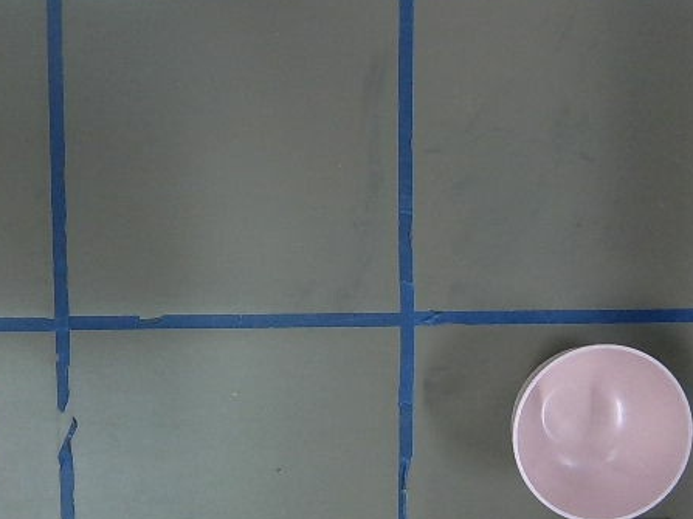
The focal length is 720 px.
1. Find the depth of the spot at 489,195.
508 mm
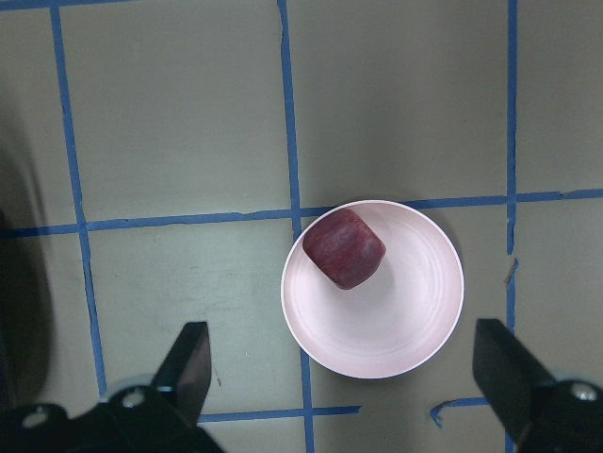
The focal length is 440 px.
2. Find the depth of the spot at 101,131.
478 mm
